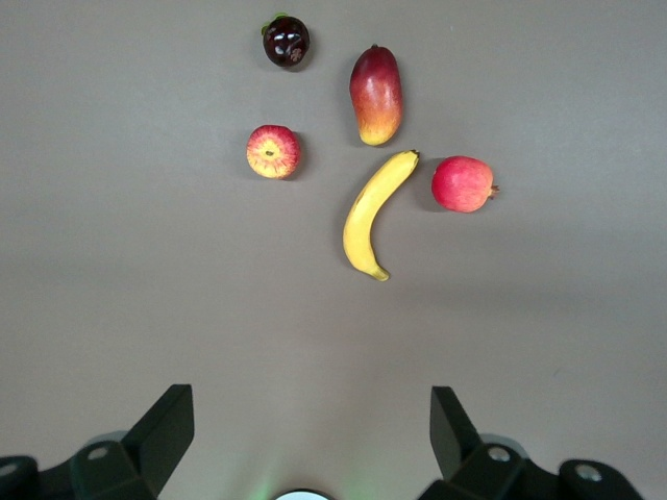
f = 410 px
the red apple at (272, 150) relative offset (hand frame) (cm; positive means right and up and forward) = -7, +16, +37
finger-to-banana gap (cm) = 43
